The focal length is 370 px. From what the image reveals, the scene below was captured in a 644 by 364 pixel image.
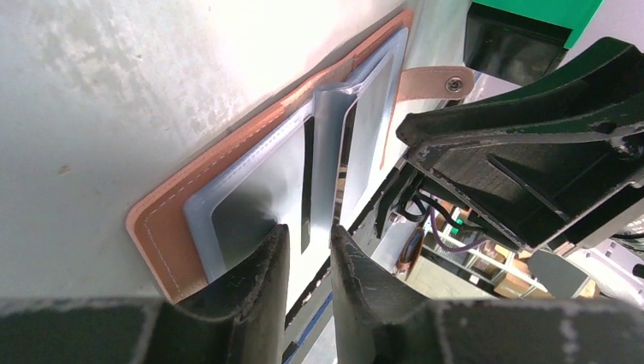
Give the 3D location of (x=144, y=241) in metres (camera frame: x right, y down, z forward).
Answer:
(-0.045, 0.015, 0.091)

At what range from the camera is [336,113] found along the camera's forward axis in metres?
0.132

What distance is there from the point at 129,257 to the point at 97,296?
0.012 meters

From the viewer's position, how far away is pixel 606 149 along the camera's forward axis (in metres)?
0.172

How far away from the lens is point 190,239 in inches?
4.18

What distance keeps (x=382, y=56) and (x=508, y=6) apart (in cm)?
17.0

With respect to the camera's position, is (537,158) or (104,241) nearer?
(104,241)

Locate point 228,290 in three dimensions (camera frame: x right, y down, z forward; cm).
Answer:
(-2.1, 2.4, 8.1)

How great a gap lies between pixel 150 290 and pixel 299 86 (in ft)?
0.263

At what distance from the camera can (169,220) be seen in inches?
3.76

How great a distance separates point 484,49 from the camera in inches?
13.24

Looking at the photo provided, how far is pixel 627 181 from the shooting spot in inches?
6.52

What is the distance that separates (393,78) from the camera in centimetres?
18.6

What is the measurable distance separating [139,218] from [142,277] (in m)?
0.024

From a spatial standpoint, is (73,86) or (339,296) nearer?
(73,86)

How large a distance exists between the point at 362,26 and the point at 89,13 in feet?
0.359

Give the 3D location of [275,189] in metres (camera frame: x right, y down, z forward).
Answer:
(-0.017, 0.003, 0.132)

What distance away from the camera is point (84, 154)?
69 mm

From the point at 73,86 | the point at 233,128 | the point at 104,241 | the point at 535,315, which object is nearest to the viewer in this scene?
the point at 535,315

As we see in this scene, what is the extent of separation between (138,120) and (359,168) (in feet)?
0.416

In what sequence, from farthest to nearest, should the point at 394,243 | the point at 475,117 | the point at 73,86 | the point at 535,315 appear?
the point at 394,243 → the point at 475,117 → the point at 73,86 → the point at 535,315

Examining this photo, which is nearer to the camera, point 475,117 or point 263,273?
point 263,273

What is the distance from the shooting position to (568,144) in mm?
173
